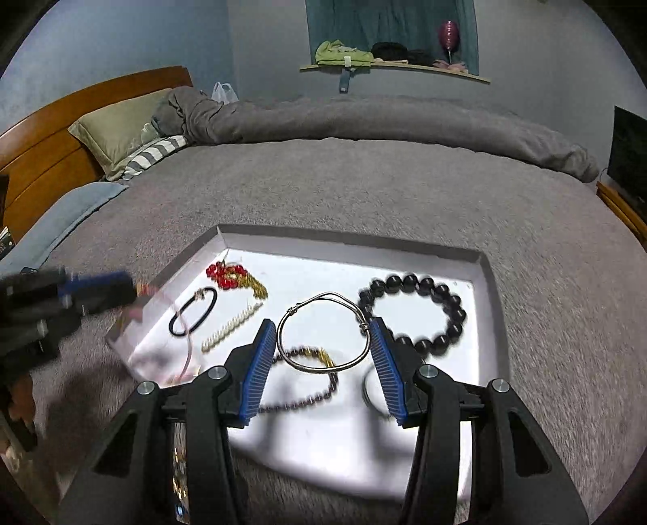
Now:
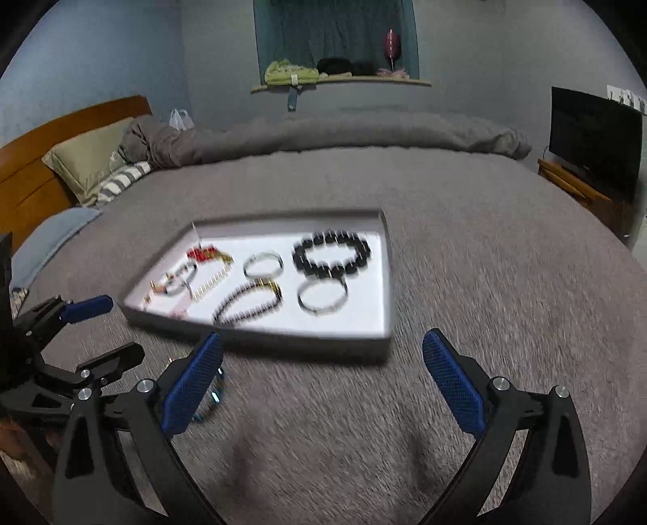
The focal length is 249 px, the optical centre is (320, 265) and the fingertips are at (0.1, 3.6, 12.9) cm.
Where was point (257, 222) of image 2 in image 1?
[304, 239]
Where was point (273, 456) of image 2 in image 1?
out of view
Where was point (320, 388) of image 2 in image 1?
out of view
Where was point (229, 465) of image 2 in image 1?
out of view
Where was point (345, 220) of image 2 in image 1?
[429, 257]
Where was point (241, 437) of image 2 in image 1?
out of view
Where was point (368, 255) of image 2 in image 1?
[462, 321]
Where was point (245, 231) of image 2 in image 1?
[287, 248]
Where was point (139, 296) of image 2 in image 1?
[136, 333]
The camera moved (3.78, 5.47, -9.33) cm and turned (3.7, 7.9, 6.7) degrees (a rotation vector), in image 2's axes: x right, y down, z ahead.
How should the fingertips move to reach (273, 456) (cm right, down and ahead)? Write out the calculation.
Match in image 1: out of view, so can't triangulate
Depth ~ 12.4 cm
Right of the camera ~ -3.0 cm
Down from the camera ~ 12.4 cm
Offset = (right, down, depth) - fingertips = (-3.0, 12.4, 12.4) - (0.1, 3.6, 12.9) = (-3.1, 8.8, -0.5) cm
Would closing now pinch that exact spot? no
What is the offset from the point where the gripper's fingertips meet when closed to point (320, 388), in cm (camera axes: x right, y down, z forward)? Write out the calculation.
Match in image 1: out of view, so can't triangulate
Depth ~ 16.0 cm
Right of the camera ~ 0.0 cm
Down from the camera ~ 8.7 cm
Offset = (right, down, depth) - fingertips = (0.0, 8.7, 16.0) - (0.1, 3.6, 12.9) = (-0.1, 5.1, 3.1) cm
Would closing now pinch that exact spot? no
